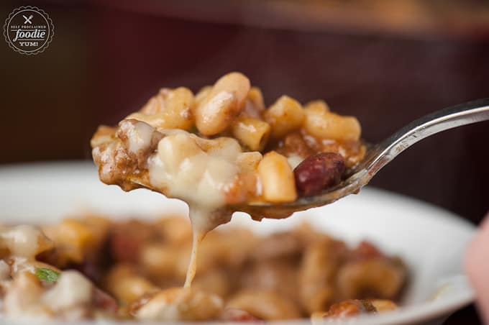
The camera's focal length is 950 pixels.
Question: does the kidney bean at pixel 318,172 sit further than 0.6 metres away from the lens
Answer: no

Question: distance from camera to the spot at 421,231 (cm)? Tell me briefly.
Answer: The camera sees the spot at 421,231 at a depth of 34.3 centimetres.

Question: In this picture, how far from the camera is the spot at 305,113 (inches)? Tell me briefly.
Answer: The spot at 305,113 is at a depth of 11.0 inches.

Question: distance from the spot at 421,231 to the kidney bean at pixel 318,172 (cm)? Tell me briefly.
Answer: Going straight from the spot at 421,231 to the kidney bean at pixel 318,172 covers 10.5 centimetres.

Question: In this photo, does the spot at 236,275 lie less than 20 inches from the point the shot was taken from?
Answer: yes

